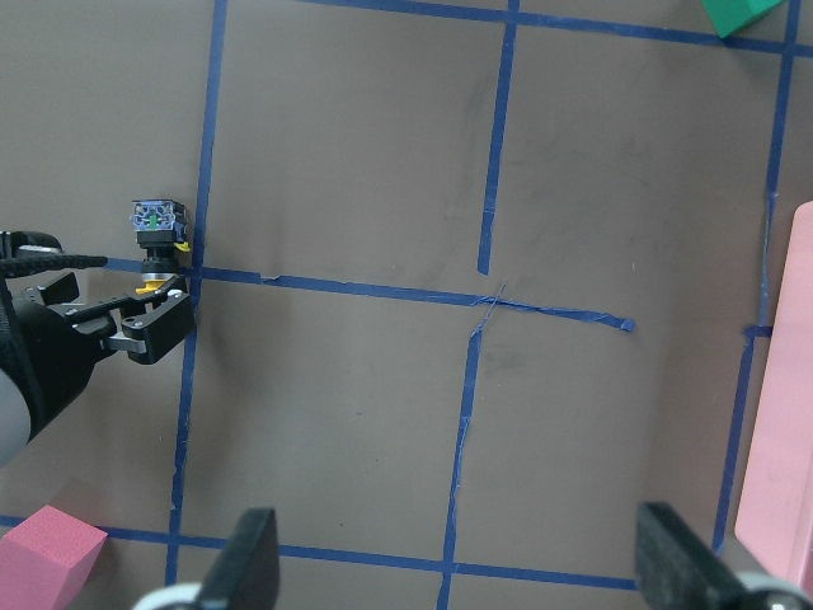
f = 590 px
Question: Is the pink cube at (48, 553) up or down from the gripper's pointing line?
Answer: Shift down.

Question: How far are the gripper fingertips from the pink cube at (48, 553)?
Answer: My estimate: 44.2cm.

